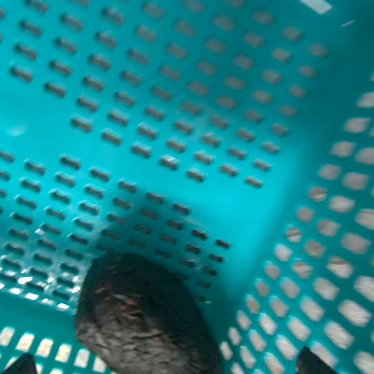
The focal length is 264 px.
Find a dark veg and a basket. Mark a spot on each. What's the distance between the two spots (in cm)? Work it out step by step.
Dark veg: pixel (146, 324), depth ≈ 11.6 cm
Basket: pixel (48, 112), depth ≈ 12.4 cm
Offset across the image ≈ 10.2 cm
Depth offset = 12.4 - 11.6 = 0.8 cm
Distance = √(offset across the image² + depth offset²) = √(10.2² + 0.8²) = 10.2 cm
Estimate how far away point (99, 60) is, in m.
0.118
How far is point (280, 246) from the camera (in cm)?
14.5
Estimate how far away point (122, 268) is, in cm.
12.6
